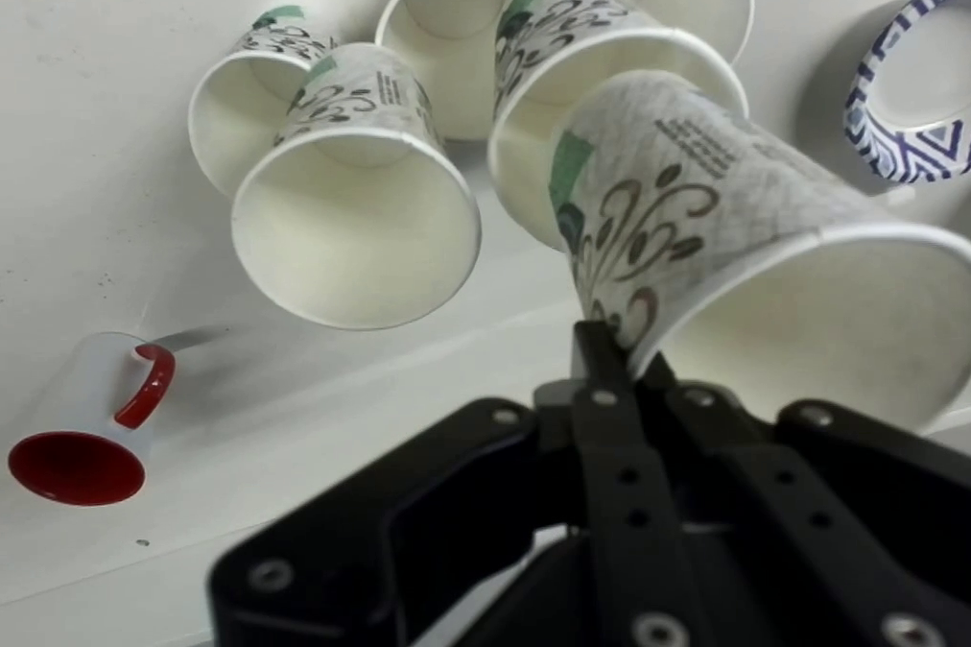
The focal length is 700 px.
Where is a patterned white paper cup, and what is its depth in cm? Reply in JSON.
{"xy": [801, 298], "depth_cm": 18.3}
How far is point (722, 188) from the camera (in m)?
0.146
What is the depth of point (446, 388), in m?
0.641
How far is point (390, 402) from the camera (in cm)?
64.7
